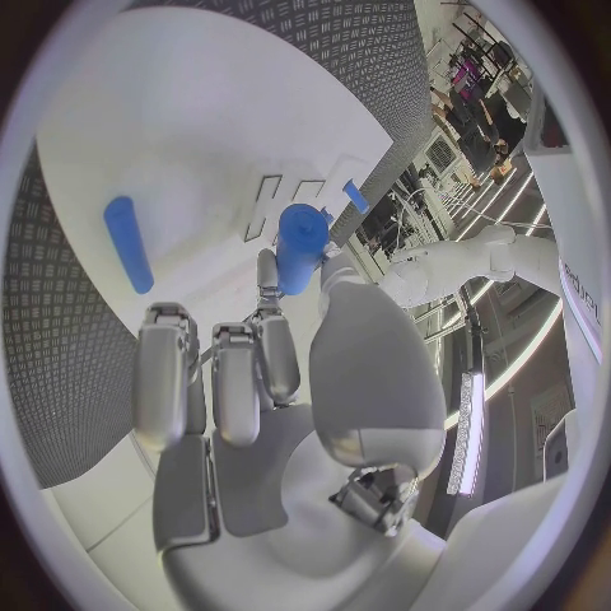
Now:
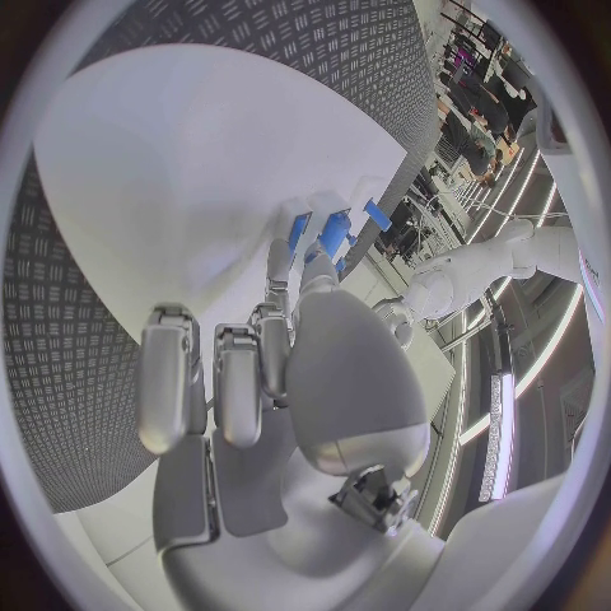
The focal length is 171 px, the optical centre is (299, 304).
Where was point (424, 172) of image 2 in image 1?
[412, 169]
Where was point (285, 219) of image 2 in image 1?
[256, 179]
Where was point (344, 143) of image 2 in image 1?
[321, 113]
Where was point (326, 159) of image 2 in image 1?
[301, 126]
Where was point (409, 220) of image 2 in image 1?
[393, 216]
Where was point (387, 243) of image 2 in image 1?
[370, 236]
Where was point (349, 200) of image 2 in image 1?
[326, 175]
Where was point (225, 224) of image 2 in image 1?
[192, 175]
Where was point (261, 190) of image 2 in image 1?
[230, 145]
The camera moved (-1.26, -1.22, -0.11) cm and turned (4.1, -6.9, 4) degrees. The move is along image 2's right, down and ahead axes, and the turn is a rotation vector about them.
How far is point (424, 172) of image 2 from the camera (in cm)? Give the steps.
Same point in image 1: (412, 169)
Lens distortion: too large to triangulate
Depth ≈ 53.3 cm
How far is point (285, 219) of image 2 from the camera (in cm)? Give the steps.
Same point in image 1: (256, 179)
Lens distortion: too large to triangulate
Depth ≈ 11.1 cm
